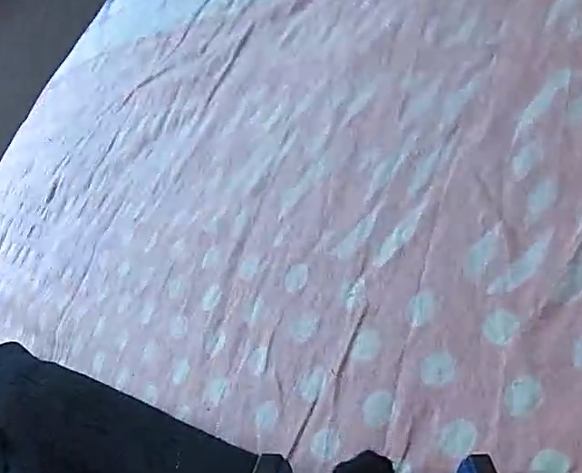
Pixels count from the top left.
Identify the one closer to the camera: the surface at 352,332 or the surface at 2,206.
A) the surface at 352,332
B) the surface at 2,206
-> A
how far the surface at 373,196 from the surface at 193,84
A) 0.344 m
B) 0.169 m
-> B
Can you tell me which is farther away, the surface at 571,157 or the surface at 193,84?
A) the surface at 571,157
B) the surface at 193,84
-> B
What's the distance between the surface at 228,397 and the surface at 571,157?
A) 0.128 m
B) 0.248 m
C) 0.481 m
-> A
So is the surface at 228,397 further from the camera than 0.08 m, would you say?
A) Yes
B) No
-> A
